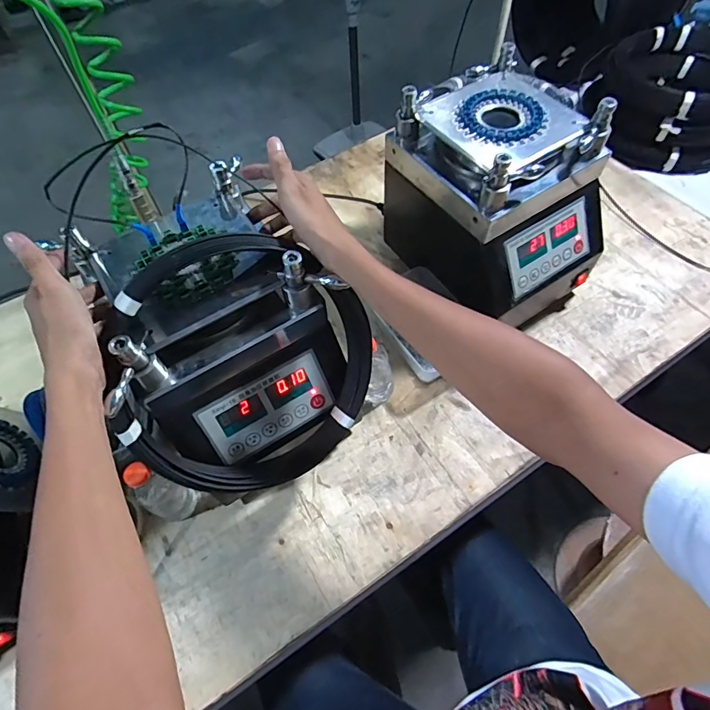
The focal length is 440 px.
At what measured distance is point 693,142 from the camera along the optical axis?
886mm

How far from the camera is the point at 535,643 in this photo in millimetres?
542

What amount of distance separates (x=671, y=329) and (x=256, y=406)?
2.184 feet

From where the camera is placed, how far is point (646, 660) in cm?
62.6

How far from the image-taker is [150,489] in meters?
0.567

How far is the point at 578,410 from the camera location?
1.049ft

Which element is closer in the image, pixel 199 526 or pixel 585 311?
pixel 199 526

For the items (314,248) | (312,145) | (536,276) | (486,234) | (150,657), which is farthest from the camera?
(312,145)

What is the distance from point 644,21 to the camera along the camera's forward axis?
98.9 centimetres

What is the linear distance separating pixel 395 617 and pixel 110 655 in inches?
45.51

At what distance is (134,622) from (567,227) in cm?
66.6

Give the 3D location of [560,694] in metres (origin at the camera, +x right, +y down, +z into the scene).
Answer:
(0.219, 0.362, 0.471)

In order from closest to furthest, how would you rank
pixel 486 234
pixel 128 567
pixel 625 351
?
1. pixel 128 567
2. pixel 486 234
3. pixel 625 351

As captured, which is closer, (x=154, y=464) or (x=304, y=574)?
(x=154, y=464)

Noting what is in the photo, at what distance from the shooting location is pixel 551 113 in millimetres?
576

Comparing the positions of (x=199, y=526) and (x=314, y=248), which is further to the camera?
(x=199, y=526)

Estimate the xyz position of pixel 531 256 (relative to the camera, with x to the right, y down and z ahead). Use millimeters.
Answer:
(249, -138, 621)

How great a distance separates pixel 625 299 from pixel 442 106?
44.4 cm

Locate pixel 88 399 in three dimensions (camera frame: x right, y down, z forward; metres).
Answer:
(-0.216, 0.036, 0.359)

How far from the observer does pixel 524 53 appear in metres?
1.234

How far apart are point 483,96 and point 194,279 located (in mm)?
455

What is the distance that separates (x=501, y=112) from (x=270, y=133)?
199.2 centimetres

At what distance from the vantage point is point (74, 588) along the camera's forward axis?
265mm
